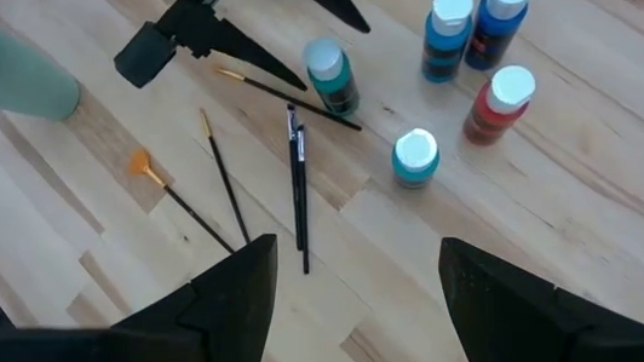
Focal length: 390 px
Q: From where this photo was taken, how far away is the surface at (249, 258)?
A: ~8.8 cm
Q: Find the distance between the surface at (397, 165) and the camera.
A: ~27.7 cm
Q: At what distance from the camera does the surface at (310, 134) appear?
A: ~38.0 cm
Q: From this vantage point, how far off is the surface at (525, 356)?
A: ~6.8 cm
